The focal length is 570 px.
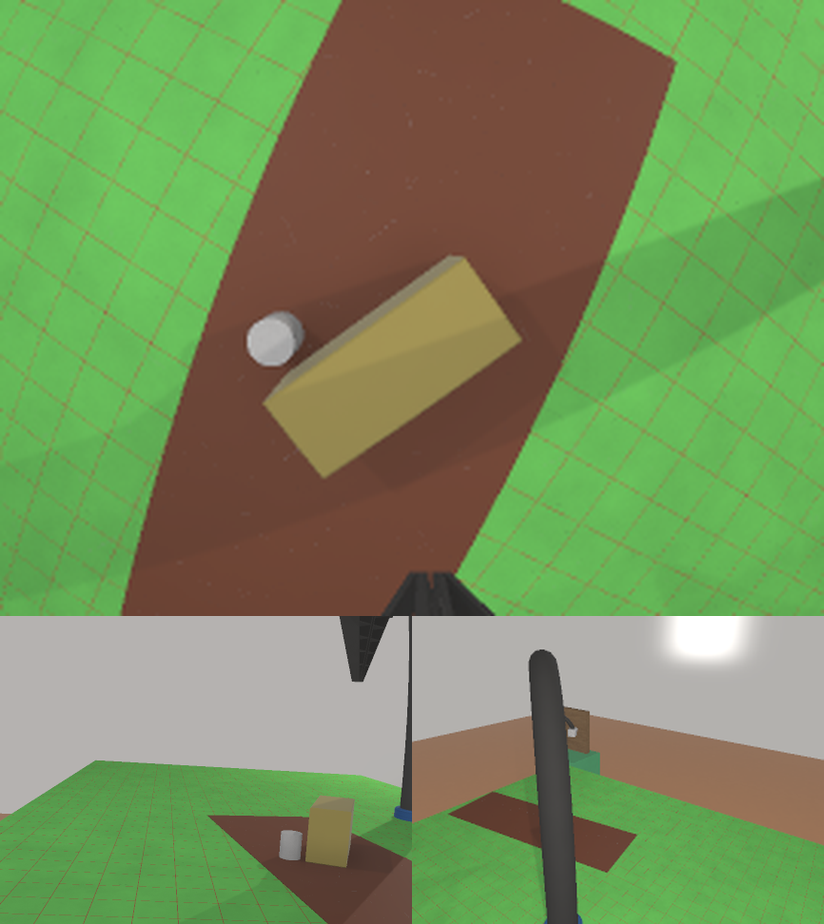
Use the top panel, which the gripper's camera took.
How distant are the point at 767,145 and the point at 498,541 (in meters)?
0.349

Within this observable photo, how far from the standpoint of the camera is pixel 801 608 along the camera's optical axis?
1.306 ft

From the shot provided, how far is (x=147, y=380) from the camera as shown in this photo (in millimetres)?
353

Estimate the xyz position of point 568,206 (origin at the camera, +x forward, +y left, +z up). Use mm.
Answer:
(349, -101, 65)

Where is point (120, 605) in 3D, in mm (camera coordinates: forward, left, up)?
(372, 234, -242)

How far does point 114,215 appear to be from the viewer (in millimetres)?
340

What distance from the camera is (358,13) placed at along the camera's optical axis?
331 mm

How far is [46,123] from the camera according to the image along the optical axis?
0.330m

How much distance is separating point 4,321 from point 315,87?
0.284 m

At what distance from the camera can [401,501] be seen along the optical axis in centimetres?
36.7

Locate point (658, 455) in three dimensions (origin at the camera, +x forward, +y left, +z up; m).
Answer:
(0.371, -0.177, -0.106)

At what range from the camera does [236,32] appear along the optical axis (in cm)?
33.0

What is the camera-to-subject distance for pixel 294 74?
1.098 ft

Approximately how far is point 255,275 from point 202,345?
0.058 m

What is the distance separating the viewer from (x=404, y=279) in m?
0.351
